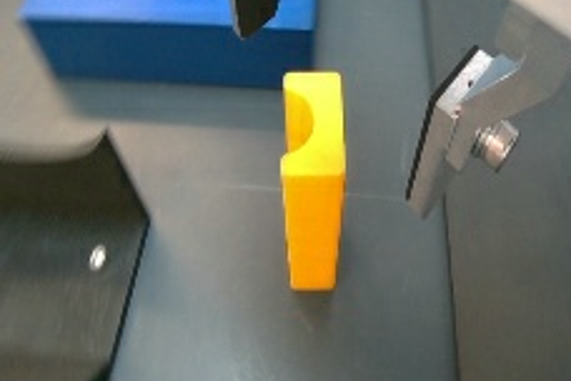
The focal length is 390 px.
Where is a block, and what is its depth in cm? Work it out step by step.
Pixel: (311, 169)
Endpoints: (284, 181), (344, 181)
Size in the image = 344 − 284 = 60 px
Real size ≈ 2.7 cm
Depth = focal length × real size / size in the image = 390 × 2.7 / 60 = 17.6 cm
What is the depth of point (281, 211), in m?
0.280
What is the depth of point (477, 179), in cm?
25.9
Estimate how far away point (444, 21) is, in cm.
34.1
